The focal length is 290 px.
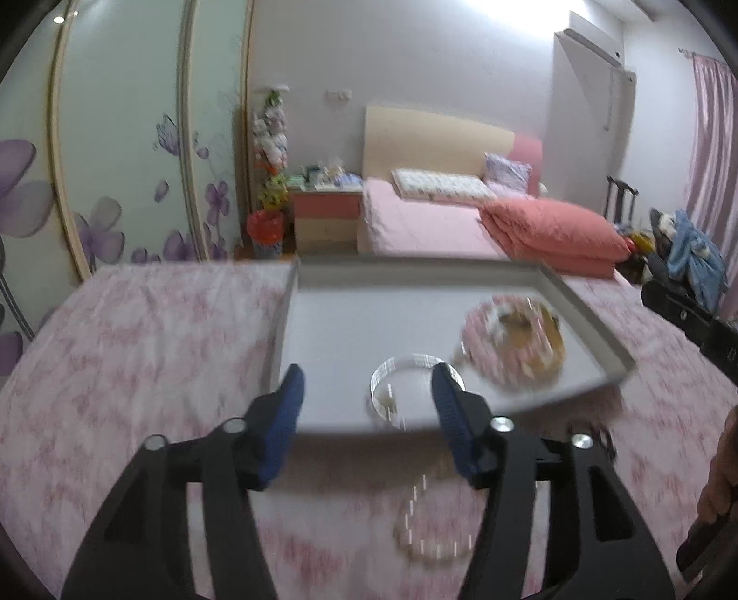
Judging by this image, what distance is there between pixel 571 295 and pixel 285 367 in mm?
326

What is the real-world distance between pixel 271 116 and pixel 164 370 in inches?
73.84

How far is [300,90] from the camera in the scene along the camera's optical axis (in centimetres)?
157.8

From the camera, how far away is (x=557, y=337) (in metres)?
0.228

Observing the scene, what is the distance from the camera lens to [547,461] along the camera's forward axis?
0.056 metres

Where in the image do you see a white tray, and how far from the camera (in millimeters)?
(323, 331), 253 millimeters

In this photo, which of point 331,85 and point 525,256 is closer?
point 525,256

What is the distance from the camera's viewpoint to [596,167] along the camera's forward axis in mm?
1902

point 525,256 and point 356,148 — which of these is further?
point 356,148

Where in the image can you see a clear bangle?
(405, 363)

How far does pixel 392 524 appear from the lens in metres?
0.124

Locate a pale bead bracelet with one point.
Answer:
(425, 532)

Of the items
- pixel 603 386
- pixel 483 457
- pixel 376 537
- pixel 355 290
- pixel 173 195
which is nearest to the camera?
pixel 483 457

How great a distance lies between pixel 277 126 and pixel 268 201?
53.2cm

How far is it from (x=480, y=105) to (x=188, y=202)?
6.785ft

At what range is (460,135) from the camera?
177.6cm

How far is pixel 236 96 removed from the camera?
1418 millimetres

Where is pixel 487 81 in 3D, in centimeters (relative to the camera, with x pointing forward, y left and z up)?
(156.5, -90.4, 166.2)

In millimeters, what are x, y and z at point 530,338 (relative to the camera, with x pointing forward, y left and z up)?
(217, -139, -33)

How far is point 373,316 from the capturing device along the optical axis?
10.84 inches
